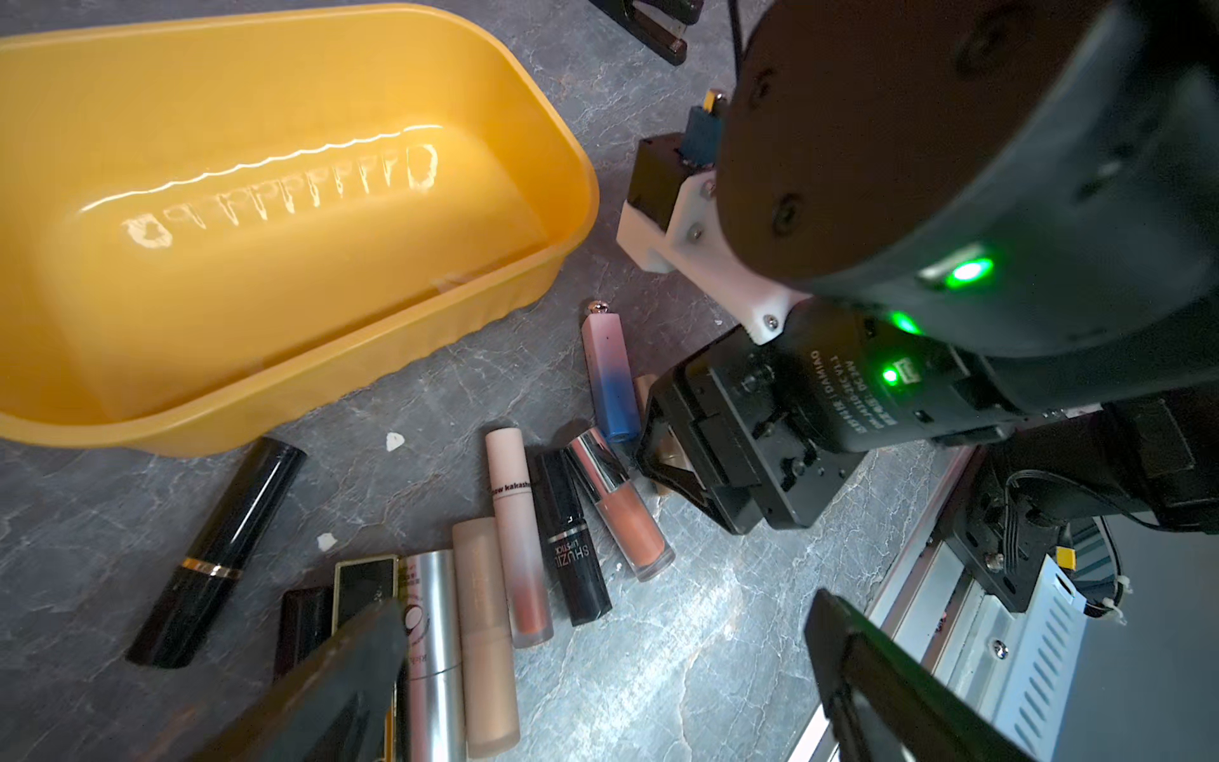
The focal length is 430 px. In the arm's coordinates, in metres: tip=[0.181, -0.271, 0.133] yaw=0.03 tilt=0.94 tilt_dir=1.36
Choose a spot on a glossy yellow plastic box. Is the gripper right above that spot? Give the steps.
Glossy yellow plastic box: at (289, 194)
Spot straight below the gripper: (528, 606)
Error right in the picture ≈ -0.145 m
Error up in the picture ≈ 0.192 m
Picture right, in the arm's axes = (cos(yaw), sin(yaw)) = (cos(0.03), sin(0.03)) = (1.000, 0.030)
Picture up, in the arm's axes = (-sin(yaw), cos(yaw)) = (-0.030, 1.000)
Move = error right × picture right + error up × picture up = -0.145 × (1.000, 0.030) + 0.192 × (-0.030, 1.000) = (-0.151, 0.188) m
Target = tip + move = (0.181, -0.271) + (-0.151, 0.188) = (0.030, -0.083) m
Distance to move = √((-0.151)² + 0.188²) = 0.241 m
Lined up (within 0.02 m)? 0.241 ≥ 0.02, so no
